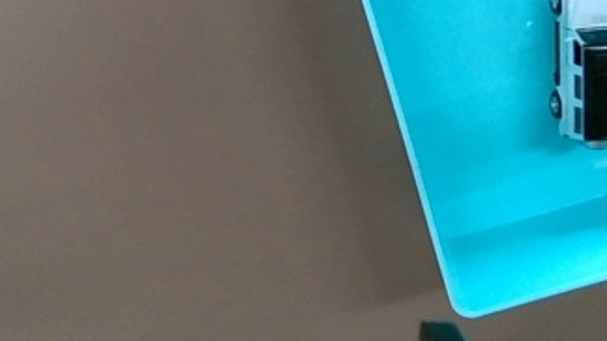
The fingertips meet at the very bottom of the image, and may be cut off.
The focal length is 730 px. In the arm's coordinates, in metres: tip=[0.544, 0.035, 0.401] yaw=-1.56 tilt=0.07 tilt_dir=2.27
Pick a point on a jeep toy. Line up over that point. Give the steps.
Jeep toy: pixel (598, 53)
Where the gripper would land: (271, 66)
Error right in the picture ≈ 0.231 m
Error up in the picture ≈ 0.016 m
Picture right, in the arm's axes = (cos(yaw), sin(yaw)) = (cos(-1.56), sin(-1.56)) = (0.011, -1.000)
Picture up, in the arm's axes = (-sin(yaw), cos(yaw)) = (1.000, 0.011)
Move = error right · picture right + error up · picture up = 0.231 · (0.011, -1.000) + 0.016 · (1.000, 0.011) = (0.019, -0.231) m
Target = tip + move = (0.544, 0.035) + (0.019, -0.231) = (0.563, -0.196) m
Length of the move = √(0.019² + (-0.231)²) = 0.232 m
Lined up before moving (within 0.02 m)? 0.232 ≥ 0.02, so no
